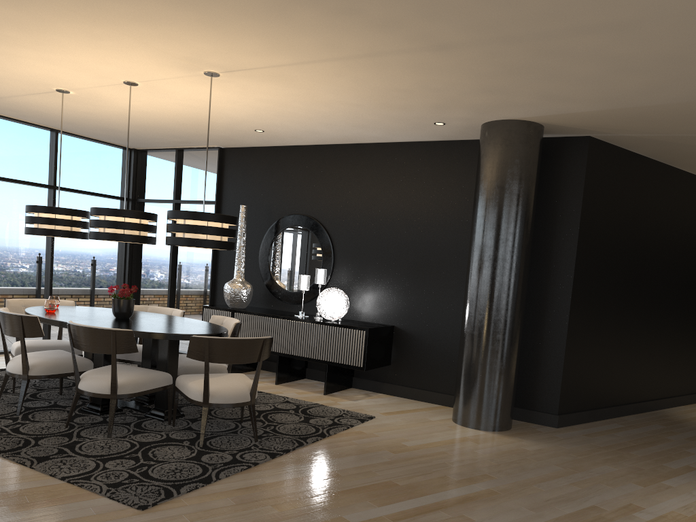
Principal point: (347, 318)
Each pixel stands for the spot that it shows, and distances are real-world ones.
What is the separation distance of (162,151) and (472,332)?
5150mm

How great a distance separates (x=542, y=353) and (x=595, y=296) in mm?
788

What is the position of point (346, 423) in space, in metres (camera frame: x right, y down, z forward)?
(-0.01, 0.90, 5.19)

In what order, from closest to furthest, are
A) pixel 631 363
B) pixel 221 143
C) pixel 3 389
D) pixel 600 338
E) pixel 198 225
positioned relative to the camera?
pixel 198 225, pixel 3 389, pixel 600 338, pixel 631 363, pixel 221 143

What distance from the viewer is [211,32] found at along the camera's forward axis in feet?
12.2

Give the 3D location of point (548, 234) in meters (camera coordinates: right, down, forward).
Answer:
(1.90, -0.80, 5.70)

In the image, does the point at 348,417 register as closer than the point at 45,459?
No

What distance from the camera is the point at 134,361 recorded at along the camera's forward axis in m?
5.52

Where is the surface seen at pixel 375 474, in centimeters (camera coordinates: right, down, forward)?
(18, 105, 401)

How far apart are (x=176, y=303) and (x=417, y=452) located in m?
4.72

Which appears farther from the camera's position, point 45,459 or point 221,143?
point 221,143

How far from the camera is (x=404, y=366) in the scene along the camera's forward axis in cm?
649

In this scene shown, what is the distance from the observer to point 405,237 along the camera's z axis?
6433 millimetres

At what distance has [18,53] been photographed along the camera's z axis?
14.6 ft

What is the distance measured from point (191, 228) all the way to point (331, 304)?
7.15 feet

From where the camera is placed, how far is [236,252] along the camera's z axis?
7.05m

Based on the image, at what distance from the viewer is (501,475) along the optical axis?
13.8 ft

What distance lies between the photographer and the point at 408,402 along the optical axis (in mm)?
6314

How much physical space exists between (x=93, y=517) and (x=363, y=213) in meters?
4.47

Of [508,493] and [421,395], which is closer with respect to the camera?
[508,493]

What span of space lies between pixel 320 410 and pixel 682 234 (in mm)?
4634

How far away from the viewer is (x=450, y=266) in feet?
20.3

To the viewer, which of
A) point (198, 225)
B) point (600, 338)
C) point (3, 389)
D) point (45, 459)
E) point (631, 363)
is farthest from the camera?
point (631, 363)
